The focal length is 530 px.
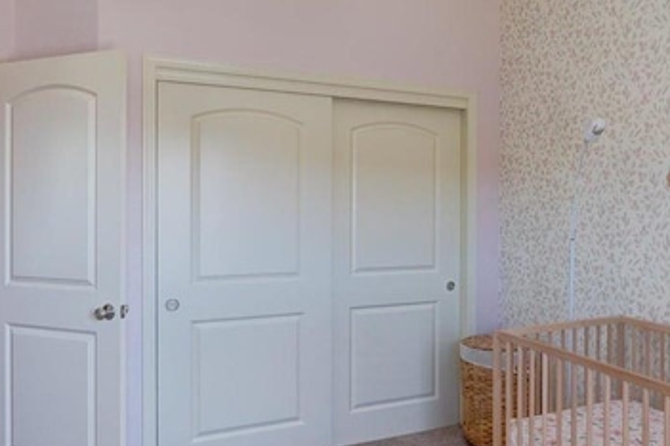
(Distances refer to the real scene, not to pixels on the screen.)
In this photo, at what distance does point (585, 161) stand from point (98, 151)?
2.19 m

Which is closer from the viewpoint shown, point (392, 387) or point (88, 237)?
point (88, 237)

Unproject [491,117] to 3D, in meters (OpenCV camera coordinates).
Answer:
(0.93, -0.62, 3.05)

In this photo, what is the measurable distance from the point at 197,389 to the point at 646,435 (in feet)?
6.10

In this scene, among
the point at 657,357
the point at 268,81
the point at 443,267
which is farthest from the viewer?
the point at 443,267

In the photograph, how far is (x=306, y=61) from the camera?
104 inches

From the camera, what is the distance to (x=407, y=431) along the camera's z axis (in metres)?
2.93

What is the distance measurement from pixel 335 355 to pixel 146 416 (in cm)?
94

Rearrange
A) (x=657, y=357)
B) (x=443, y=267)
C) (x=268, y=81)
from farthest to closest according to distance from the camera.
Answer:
(x=443, y=267) > (x=268, y=81) > (x=657, y=357)

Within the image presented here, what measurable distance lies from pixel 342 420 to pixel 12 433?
1.50 m

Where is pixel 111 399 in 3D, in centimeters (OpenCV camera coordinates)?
(-87, 70, 213)

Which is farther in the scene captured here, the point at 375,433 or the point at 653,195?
the point at 375,433

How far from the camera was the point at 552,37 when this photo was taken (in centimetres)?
269

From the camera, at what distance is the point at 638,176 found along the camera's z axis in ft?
7.33

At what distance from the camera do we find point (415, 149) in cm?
296

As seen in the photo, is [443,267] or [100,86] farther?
[443,267]

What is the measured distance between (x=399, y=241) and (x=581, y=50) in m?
1.33

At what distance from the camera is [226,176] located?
8.31 ft

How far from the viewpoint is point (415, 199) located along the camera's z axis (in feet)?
9.69

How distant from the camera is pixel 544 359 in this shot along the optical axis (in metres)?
1.76

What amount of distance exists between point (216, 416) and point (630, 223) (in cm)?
210

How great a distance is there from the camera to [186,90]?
2.46 metres

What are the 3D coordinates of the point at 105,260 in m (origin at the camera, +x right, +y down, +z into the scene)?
(-0.90, 0.15, 2.15)
